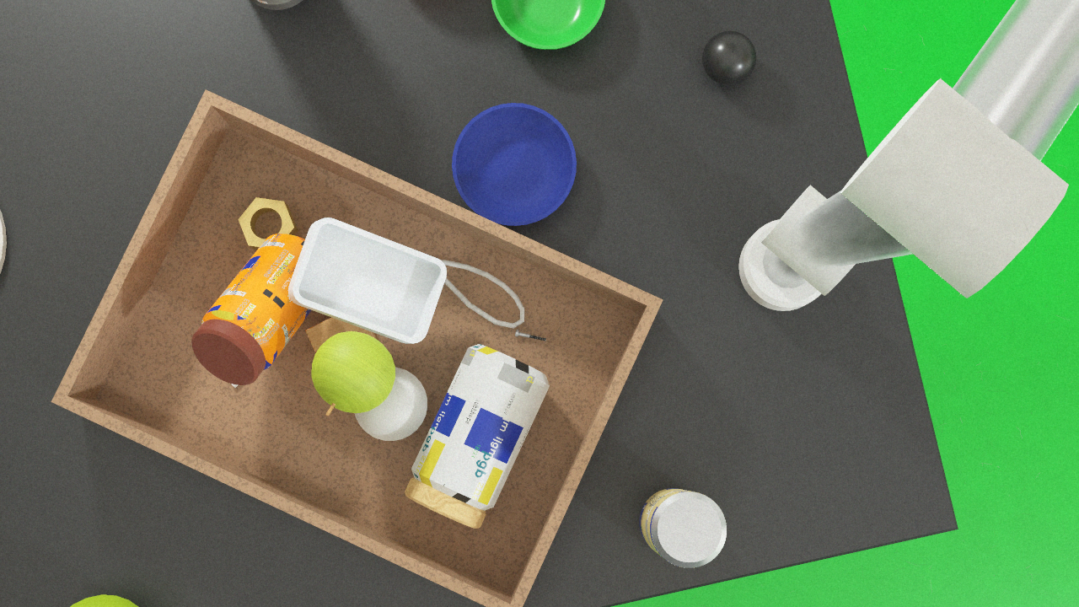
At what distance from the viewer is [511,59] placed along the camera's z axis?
1.252 m

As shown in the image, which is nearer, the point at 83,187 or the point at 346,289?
the point at 346,289

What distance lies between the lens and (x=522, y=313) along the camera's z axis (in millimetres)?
1225

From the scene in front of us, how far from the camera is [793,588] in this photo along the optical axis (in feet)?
6.462

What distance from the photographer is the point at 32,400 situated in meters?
1.224

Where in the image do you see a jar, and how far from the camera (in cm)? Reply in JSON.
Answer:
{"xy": [252, 314], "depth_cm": 112.9}

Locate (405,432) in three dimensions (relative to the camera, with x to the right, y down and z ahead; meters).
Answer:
(-0.102, 0.098, 1.179)

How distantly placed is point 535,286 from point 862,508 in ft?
1.020

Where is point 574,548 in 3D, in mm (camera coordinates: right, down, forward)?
(27, 192, 1213)

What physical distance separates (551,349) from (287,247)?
22.1 centimetres

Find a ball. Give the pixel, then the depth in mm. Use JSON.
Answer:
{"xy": [729, 58], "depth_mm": 1210}

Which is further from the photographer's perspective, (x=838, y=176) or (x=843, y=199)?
(x=838, y=176)

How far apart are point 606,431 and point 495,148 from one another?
0.242 metres

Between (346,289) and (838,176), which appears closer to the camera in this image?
(346,289)

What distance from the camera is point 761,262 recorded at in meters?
1.201

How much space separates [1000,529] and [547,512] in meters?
0.968

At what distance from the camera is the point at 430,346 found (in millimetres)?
1226

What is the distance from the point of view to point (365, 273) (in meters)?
1.170

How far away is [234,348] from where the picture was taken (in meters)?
1.120
